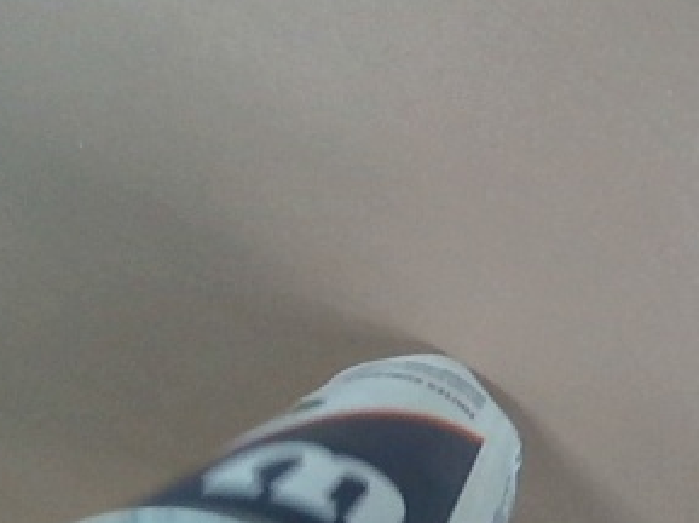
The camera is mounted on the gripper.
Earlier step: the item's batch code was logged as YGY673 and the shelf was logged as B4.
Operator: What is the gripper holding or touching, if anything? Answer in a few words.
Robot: Can't tell; no gripper visible.
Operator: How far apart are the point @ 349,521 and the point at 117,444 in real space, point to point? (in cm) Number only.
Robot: 21.3
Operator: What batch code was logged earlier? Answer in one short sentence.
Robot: The batch code was YGY673.
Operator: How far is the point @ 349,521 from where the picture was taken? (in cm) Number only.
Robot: 16.2
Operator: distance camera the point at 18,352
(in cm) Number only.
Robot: 36.5
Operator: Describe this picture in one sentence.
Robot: A blurry, rounded white item with a dark printed panel edged in orange sits at the bottom of the view against a plain brownish-grey surface.
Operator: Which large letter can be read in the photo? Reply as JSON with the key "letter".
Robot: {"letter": "m"}
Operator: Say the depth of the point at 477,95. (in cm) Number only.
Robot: 32.1
